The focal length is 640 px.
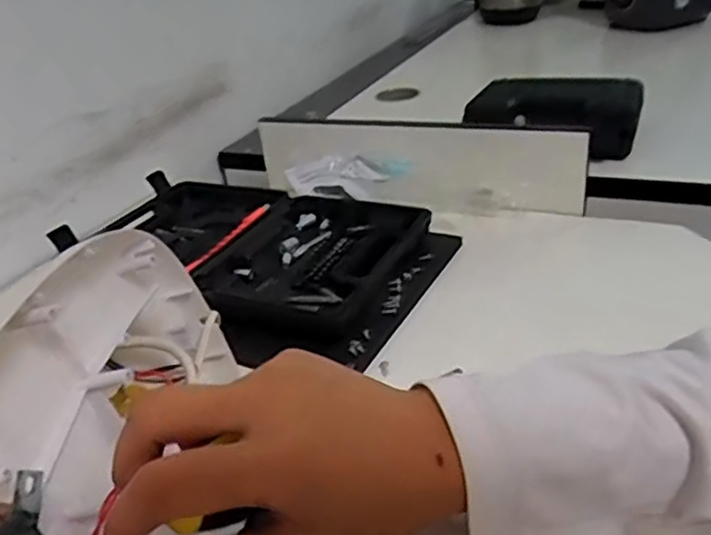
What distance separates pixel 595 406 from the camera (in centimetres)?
27.0

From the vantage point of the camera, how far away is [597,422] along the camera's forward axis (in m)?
0.267

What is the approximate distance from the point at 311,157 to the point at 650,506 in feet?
1.885

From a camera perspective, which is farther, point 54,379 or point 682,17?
point 682,17

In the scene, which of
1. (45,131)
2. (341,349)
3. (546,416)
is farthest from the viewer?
(45,131)

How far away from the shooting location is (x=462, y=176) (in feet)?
2.371

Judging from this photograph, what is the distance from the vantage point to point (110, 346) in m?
0.327

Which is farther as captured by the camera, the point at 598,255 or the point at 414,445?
the point at 598,255

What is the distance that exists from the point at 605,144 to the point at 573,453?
22.14 inches

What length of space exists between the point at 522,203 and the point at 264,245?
11.16 inches

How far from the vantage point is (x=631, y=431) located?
267 millimetres

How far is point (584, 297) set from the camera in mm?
756

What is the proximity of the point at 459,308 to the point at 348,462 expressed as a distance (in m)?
0.614

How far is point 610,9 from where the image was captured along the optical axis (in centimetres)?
135.9

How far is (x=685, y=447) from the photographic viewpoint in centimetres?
27.4

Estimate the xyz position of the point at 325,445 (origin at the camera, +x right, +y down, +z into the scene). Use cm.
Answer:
(-1.0, 6.0, 21.6)

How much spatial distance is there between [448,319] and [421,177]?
206 mm

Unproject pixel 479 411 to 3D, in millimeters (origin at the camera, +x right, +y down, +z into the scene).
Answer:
(49, 57, 255)

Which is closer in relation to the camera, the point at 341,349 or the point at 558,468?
the point at 558,468

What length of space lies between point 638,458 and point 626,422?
1.6 centimetres

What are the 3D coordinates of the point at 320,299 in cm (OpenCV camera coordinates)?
(-3.0, 2.6, 53.4)

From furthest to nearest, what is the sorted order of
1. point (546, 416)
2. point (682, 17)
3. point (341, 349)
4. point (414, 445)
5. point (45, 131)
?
1. point (682, 17)
2. point (45, 131)
3. point (341, 349)
4. point (546, 416)
5. point (414, 445)

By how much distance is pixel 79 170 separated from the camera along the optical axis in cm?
77.5
